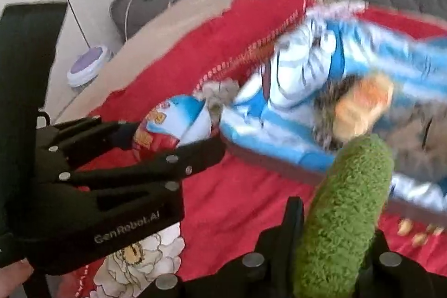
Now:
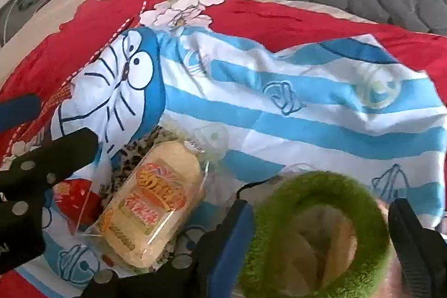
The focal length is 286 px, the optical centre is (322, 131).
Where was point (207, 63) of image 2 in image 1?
[376, 43]
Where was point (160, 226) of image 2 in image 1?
[374, 112]
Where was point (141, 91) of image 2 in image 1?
[329, 56]
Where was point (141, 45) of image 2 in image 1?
[327, 28]
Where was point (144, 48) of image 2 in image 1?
[330, 30]
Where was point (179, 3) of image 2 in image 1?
[333, 5]
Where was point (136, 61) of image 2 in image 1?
[325, 37]
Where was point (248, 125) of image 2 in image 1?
[402, 81]
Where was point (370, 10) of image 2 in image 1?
out of view
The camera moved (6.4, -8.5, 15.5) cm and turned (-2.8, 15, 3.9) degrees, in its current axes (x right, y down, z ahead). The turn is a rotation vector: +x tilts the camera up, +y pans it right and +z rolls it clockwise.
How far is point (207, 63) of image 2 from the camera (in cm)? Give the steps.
Match in image 1: (376, 43)
Lens distortion: too large to triangulate
Depth by eye ≈ 22.4 cm
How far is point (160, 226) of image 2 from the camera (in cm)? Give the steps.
Match in image 1: (374, 112)
Lens distortion: too large to triangulate
Depth by eye ≈ 13.0 cm
